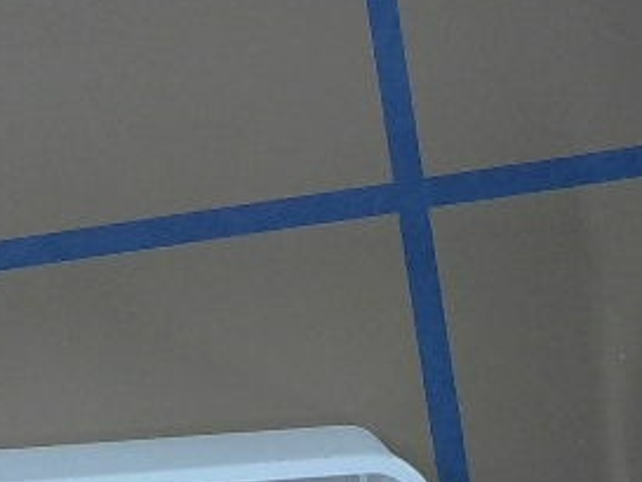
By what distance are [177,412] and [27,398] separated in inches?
1.97

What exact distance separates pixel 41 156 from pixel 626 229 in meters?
0.19

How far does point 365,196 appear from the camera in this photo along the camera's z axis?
35.7cm

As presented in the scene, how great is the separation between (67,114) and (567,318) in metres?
0.18

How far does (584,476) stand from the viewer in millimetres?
356

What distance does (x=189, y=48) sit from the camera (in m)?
0.36

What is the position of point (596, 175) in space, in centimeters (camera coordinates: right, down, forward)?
(8.9, -2.1, 35.6)

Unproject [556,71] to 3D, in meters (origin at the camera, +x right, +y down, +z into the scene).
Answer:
(0.076, -0.055, 0.356)

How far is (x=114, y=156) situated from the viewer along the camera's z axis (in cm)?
35.9

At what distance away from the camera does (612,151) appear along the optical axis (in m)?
0.36

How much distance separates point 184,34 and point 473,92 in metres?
0.10

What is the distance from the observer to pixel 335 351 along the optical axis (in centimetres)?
35.7

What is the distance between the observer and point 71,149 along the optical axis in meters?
0.36

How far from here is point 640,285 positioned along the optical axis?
35.6 cm

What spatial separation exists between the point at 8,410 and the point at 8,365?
0.01 m

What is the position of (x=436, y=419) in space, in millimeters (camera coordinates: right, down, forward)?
(37, 58, 356)

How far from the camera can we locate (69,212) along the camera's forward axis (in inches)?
14.13

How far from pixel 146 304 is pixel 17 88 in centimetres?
8.4
